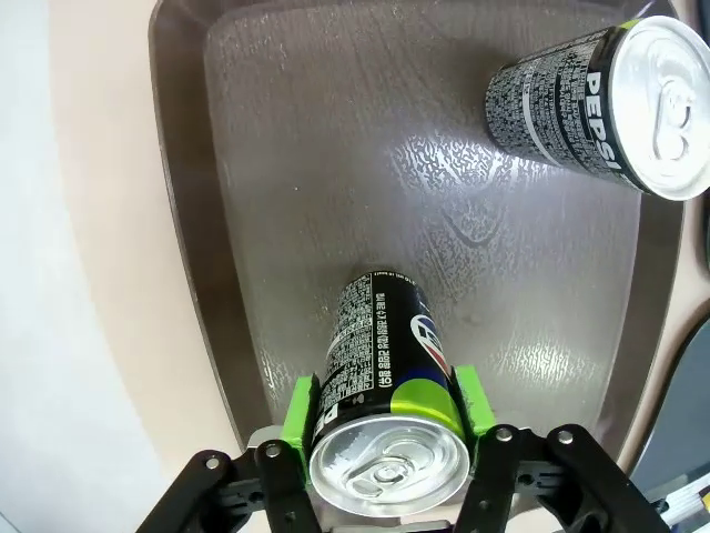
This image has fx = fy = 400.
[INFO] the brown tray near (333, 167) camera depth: 19.7 cm
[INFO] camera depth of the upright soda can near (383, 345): 14.5 cm
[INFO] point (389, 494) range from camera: 12.2 cm
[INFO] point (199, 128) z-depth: 18.2 cm
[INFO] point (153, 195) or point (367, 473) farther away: Point (153, 195)
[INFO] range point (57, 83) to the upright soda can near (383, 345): 23.7 cm
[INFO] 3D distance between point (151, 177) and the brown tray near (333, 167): 10.1 cm
